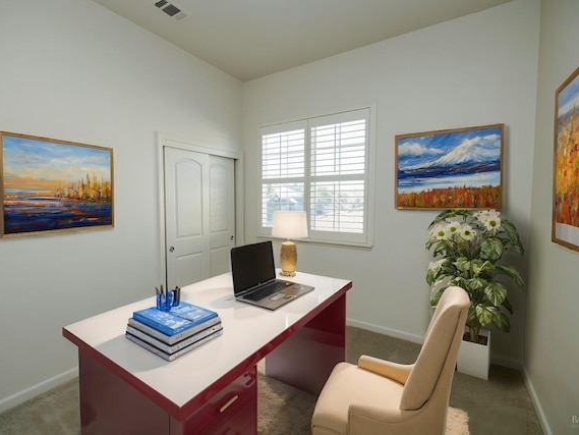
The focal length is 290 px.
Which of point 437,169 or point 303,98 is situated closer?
point 437,169

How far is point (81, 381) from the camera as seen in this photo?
52.5 inches

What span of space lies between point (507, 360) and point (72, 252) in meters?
3.64

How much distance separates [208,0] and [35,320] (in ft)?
8.99

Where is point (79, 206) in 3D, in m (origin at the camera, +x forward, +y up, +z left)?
(2.22, 0.09, 1.65)

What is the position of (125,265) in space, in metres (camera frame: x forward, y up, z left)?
(2.57, -0.43, 1.49)

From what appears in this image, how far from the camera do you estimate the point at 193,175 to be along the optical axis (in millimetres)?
3204

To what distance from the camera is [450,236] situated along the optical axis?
2.31 meters

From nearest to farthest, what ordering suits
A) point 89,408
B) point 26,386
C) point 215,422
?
point 215,422, point 89,408, point 26,386

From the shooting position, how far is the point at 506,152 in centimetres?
241

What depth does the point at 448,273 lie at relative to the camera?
234 cm

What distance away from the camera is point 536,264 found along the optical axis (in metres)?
2.11

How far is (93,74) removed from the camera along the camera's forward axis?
2.29 meters

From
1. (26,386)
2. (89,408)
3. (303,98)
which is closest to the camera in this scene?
(89,408)

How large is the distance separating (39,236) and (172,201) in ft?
3.80

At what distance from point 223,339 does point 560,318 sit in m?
1.83

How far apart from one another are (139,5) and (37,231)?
1.94 metres

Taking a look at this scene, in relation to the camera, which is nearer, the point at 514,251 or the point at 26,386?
the point at 26,386

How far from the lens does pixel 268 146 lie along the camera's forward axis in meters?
3.71

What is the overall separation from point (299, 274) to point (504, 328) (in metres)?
1.52

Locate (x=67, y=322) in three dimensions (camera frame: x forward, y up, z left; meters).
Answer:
(2.18, -0.81, 1.72)

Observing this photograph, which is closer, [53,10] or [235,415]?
[235,415]

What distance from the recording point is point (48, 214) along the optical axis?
80.8 inches
